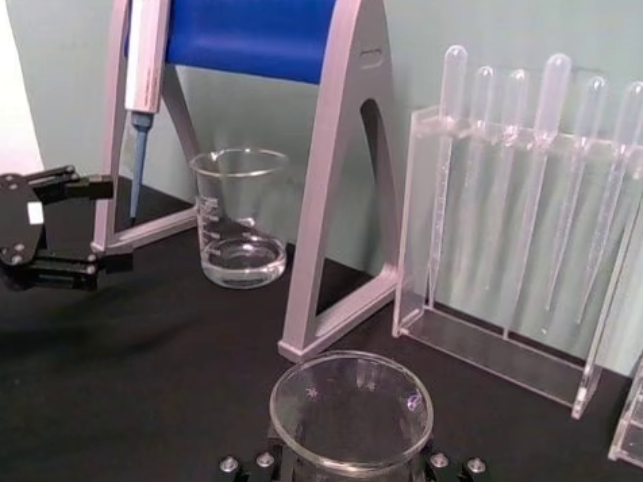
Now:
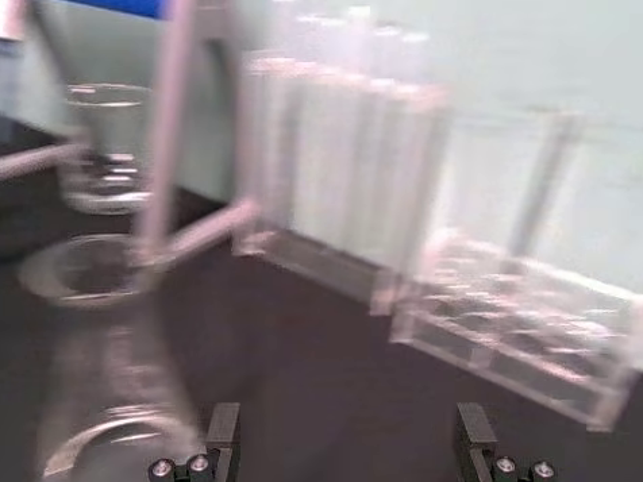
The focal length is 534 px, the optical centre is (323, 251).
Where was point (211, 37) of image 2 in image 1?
[368, 98]
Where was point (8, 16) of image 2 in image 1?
[148, 89]
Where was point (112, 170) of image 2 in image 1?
[249, 243]
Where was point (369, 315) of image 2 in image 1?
[566, 418]
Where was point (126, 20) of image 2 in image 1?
[257, 83]
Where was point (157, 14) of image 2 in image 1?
[311, 78]
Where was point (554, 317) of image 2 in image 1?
out of view
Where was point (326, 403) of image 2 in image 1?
out of view
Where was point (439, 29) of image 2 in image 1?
out of view
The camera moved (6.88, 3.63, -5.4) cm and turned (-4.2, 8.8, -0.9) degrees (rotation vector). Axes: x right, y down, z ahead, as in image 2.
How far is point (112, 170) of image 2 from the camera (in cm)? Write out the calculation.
Match in image 1: (249, 243)
Lens distortion: small
With the camera's turn undone = (249, 243) rotated by (4.2, -8.8, 0.9) degrees = (163, 201)
Disparity in x = 163 − 112 = 51 px
Pixels from centre = 163 − 323 = -160 px
Depth = (focal length × move right − pixels from centre × move ahead) / disparity = (534 × 6.88 − (-160) × (-5.4)) / 51 = (3673.92 − 864) / 51 = 2809.92 / 51 = 55.1 cm
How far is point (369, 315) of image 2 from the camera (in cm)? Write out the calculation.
Match in image 1: (566, 418)
Lens distortion: small
With the camera's turn undone = (566, 418) rotated by (4.2, -8.8, 0.9) degrees = (467, 371)
Disparity in x = 467 − 369 = 98 px
Pixels from centre = 467 − 323 = 144 px
Depth = (focal length × move right − pixels from centre × move ahead) / disparity = (534 × 6.88 − 144 × (-5.4)) / 98 = (3673.92 − (-777.6)) / 98 = 4451.52 / 98 = 45.4 cm
